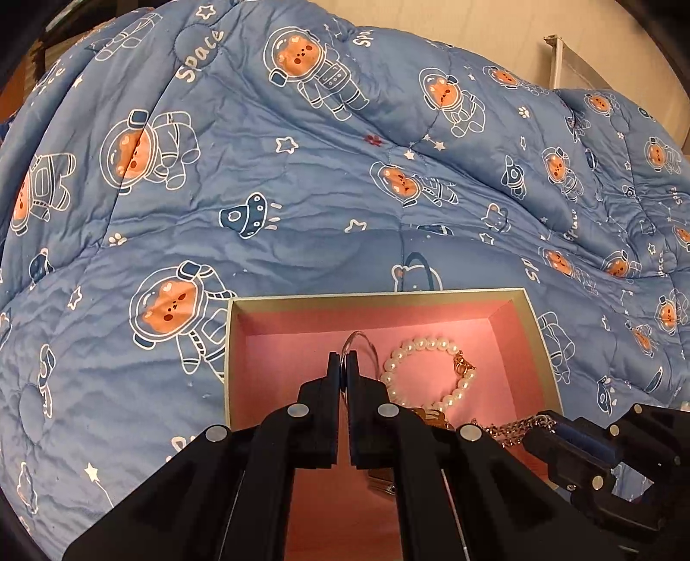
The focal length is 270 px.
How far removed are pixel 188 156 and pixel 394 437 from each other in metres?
0.271

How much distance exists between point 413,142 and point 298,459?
34.8cm

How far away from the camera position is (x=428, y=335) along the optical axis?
185 millimetres

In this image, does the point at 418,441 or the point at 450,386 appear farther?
the point at 450,386

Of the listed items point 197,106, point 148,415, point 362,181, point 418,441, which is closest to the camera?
point 418,441

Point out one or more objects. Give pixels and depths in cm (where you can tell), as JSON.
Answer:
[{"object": "blue astronaut-print quilt", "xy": [302, 215], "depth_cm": 23.9}, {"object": "pearl bracelet", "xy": [424, 343]}, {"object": "thin wire hoop", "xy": [358, 332]}]

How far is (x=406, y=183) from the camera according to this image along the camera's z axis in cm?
29.3

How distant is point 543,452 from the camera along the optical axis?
0.080 m

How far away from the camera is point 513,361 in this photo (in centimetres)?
17.3

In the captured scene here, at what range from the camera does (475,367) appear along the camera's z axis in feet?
0.582

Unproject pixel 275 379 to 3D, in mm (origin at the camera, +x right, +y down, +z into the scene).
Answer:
(-42, 54, 152)

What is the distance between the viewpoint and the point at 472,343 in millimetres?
189

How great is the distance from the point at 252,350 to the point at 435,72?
1.256ft

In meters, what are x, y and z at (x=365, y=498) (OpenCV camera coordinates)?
(0.012, 0.124, 0.122)

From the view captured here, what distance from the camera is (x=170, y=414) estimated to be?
0.401 feet

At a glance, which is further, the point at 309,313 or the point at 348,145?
the point at 348,145

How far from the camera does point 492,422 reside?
0.158m

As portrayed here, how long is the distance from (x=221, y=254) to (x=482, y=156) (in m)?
0.335
